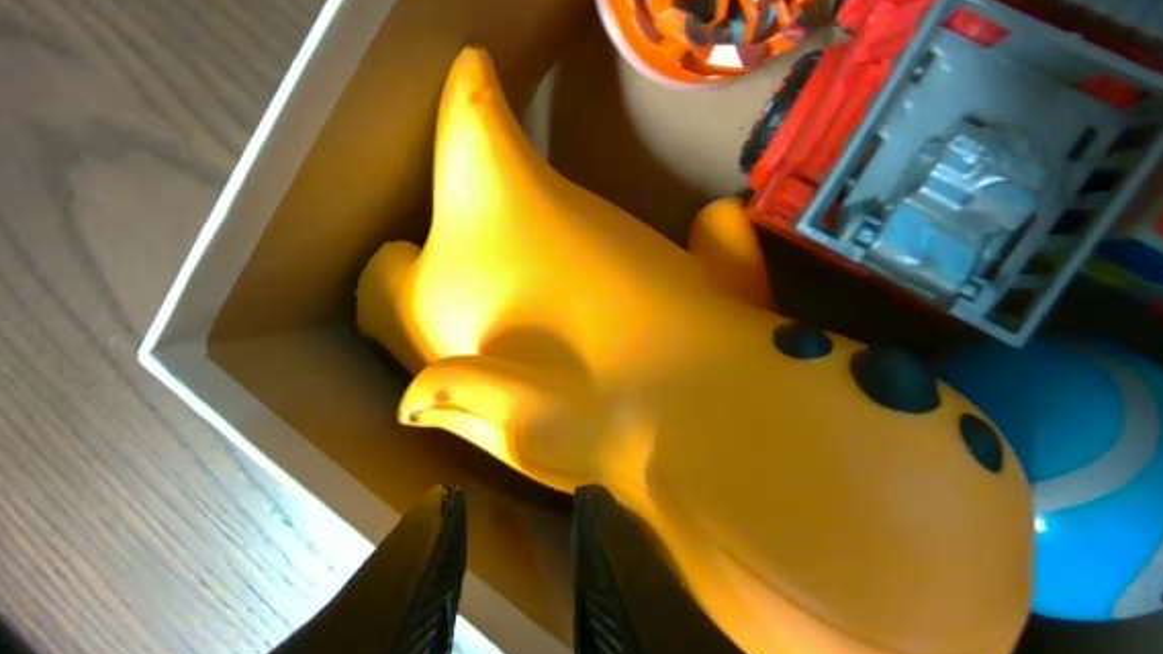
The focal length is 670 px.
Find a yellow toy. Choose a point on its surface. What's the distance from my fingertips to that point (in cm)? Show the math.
Where the fingertips would meet: pixel (513, 537), depth ≈ 9.5 cm
Yellow toy: pixel (828, 497), depth ≈ 10.0 cm
Forward = object depth − fingertip depth = 10.0 − 9.5 = 0.5 cm
Right of the fingertips ≈ 4.8 cm
Down from the fingertips ≈ -0.4 cm
Straight-line distance = √(forward² + right² + down²) = √(0.5² + 4.8² + (-0.4)²) = 4.8 cm
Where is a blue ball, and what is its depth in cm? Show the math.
Position in the image: (1078, 399)
Opposite edges: (1057, 342), (1057, 616)
Size in pixels = 616 − 342 = 274 px
Real size ≈ 5.2 cm
Distance = focal length × real size ÷ size in pixels = 670 × 5.2 ÷ 274 = 12.7 cm
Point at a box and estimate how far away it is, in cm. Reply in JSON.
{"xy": [256, 348], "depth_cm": 13.2}
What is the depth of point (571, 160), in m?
0.19
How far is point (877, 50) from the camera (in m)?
0.12
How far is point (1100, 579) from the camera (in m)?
0.12
